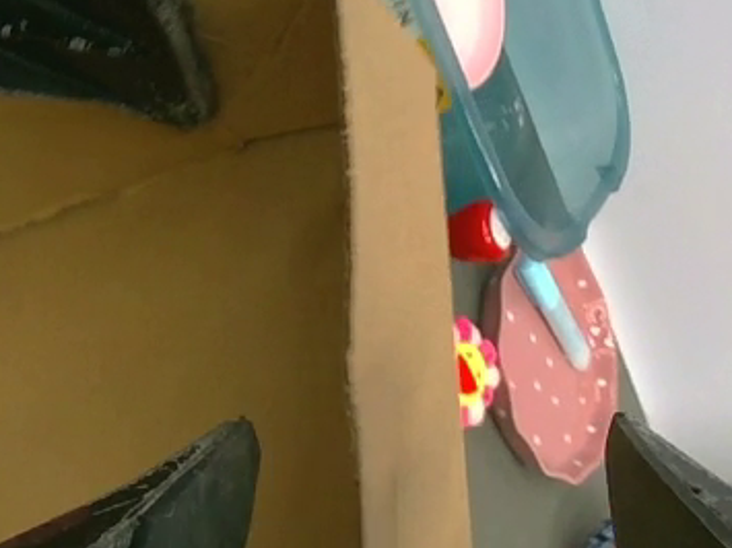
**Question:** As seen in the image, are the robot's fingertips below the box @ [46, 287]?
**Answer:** yes

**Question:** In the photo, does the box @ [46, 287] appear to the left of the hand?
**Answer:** yes

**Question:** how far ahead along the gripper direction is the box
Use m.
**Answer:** ~0.100 m

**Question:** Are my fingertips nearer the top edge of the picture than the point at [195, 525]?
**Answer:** yes

